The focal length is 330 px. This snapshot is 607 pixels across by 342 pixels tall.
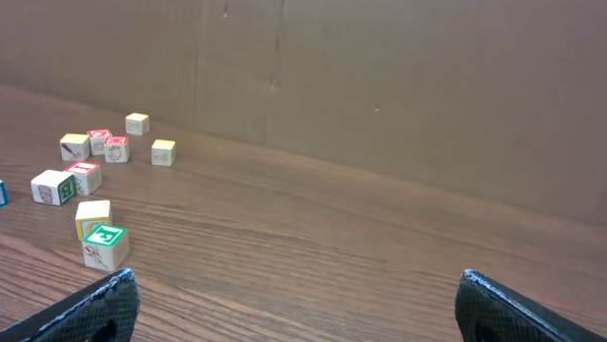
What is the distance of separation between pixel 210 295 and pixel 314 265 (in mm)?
118

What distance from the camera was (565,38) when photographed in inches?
19.32

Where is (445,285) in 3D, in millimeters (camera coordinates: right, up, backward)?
(162, -131, -381)

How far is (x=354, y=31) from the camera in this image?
1.760 feet

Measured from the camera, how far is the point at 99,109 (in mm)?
664

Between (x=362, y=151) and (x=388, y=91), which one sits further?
(x=362, y=151)

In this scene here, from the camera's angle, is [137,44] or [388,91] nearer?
[388,91]

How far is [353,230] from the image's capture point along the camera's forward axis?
1.457 ft

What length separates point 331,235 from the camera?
426mm

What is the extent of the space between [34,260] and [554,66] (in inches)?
28.13

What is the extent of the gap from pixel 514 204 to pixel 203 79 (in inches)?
24.27

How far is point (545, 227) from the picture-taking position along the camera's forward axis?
549 millimetres

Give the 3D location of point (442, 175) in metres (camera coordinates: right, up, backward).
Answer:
(0.253, -0.008, -0.606)

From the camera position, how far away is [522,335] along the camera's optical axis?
0.07 meters

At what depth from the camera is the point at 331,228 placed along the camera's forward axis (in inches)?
17.33

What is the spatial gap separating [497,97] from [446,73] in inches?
3.56

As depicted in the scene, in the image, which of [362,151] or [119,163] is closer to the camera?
[119,163]

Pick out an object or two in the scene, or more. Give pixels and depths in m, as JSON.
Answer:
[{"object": "red-bordered white cube", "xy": [84, 175], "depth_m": 0.396}, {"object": "green-faced cube", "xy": [106, 238], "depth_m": 0.307}]
